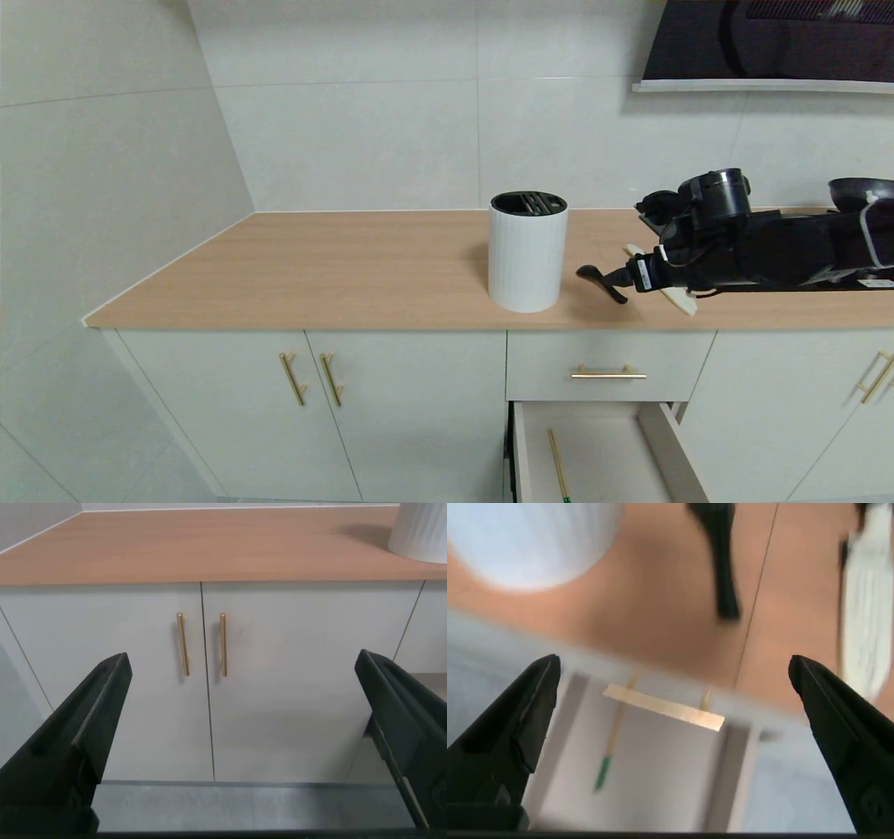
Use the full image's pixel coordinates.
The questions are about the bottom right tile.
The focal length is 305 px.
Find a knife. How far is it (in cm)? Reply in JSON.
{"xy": [869, 605], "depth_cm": 28.0}
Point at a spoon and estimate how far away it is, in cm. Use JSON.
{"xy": [720, 559], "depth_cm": 26.8}
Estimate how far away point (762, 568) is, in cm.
29.0
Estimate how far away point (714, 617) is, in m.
0.272
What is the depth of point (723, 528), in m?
0.270
